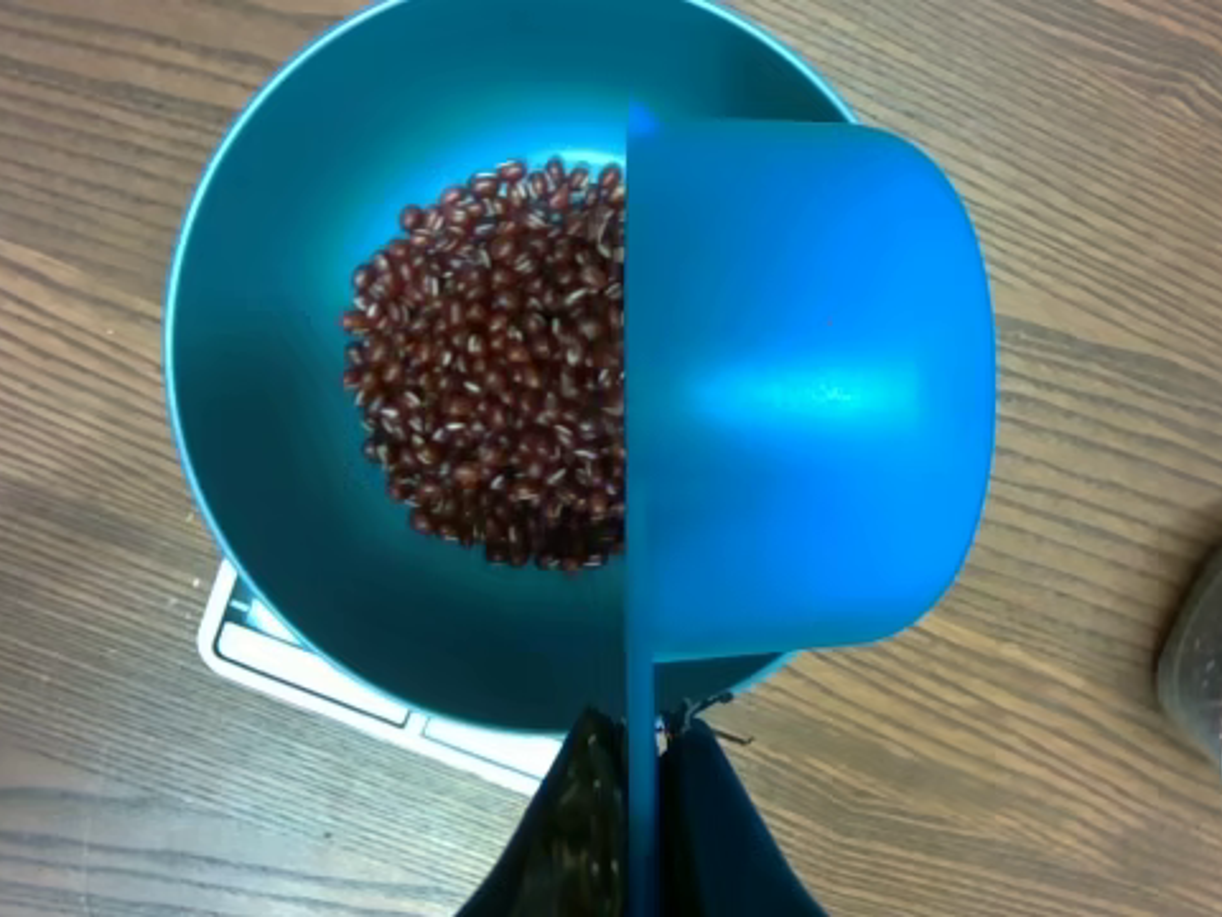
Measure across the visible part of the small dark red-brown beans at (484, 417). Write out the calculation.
Actual span ≈ 10.5 cm
Edge pixels: (484, 174), (484, 554)
Span in pixels = 554 - 174 = 380 px
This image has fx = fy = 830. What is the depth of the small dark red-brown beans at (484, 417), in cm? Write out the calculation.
Distance from the camera = focal length × actual span / span in pixels = 830 × 10.5 / 380 = 22.9 cm
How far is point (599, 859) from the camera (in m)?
0.061
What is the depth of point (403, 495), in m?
0.230
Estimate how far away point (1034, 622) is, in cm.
30.5
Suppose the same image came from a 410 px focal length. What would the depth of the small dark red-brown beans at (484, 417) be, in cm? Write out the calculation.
Distance from the camera = focal length × actual span / span in pixels = 410 × 10.5 / 380 = 11.3 cm
